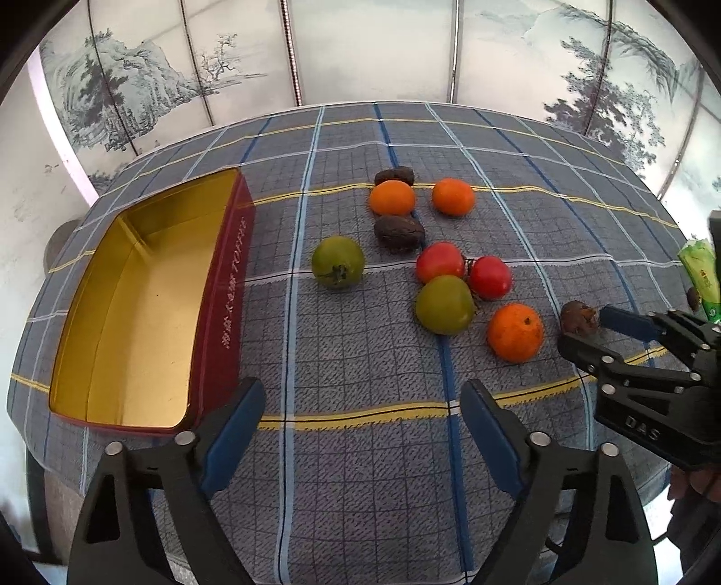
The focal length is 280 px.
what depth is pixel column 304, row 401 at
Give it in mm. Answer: Roughly 155 mm from the viewpoint.
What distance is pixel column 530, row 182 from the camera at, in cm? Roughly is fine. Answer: That's 27 cm.
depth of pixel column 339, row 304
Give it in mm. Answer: Maybe 192 mm.
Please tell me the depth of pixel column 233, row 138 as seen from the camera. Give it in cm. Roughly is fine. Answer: It's roughly 39 cm from the lens.
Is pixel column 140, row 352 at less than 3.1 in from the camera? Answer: No
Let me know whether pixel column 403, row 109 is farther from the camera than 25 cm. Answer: Yes
